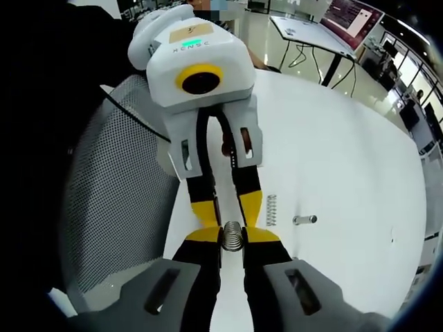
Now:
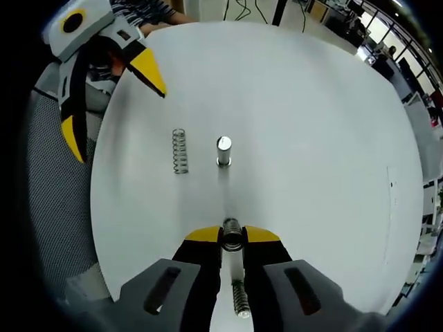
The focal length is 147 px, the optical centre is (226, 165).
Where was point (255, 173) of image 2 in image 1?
[313, 231]
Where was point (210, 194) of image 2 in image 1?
[286, 241]
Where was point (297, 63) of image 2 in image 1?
[349, 142]
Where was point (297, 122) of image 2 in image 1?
[342, 198]
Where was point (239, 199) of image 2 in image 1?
[301, 246]
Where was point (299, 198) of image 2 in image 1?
[331, 248]
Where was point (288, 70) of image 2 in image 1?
[342, 150]
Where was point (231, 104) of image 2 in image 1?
[306, 180]
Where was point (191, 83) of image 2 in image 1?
[280, 152]
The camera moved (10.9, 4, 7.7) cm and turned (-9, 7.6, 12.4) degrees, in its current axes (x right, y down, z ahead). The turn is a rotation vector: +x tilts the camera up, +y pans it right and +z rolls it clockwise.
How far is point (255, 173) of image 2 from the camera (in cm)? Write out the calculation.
In image 1: (313, 231)
Lens distortion: too large to triangulate
Depth by eye ≈ 16.2 cm
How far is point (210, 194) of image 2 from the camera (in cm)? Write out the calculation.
In image 1: (286, 241)
Lens distortion: too large to triangulate
Depth by eye ≈ 15.6 cm
